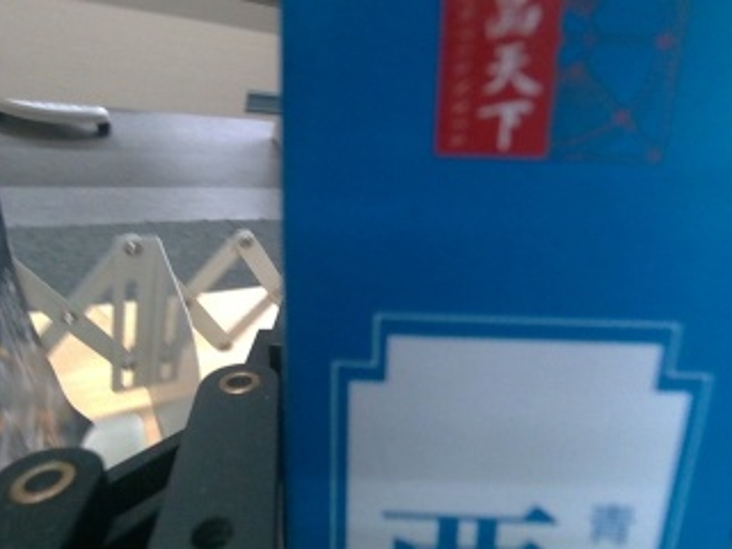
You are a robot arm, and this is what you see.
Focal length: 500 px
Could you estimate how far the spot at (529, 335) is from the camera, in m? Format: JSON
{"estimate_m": 0.051}

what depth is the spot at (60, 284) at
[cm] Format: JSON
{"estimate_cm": 122.2}

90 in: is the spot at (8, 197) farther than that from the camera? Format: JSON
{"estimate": false}

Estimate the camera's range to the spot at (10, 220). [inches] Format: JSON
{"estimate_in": 52.7}

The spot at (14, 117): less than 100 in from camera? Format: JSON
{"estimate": true}

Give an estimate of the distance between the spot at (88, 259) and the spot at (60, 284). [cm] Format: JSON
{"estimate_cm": 11.4}

